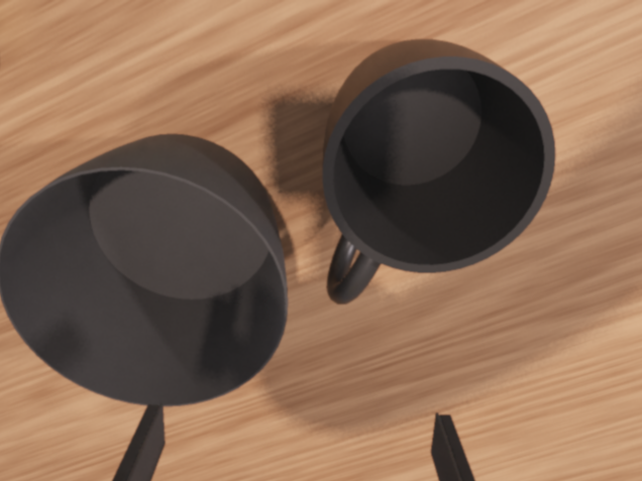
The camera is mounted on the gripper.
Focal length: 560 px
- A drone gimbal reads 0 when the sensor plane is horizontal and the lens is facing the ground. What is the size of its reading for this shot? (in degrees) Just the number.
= 29
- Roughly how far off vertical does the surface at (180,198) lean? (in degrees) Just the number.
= 90
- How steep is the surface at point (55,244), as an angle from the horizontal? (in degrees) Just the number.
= 80
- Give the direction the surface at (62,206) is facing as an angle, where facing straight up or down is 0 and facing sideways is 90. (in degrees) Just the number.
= 80
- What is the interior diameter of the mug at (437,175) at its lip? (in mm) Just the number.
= 73
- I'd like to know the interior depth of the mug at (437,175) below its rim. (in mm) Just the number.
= 65
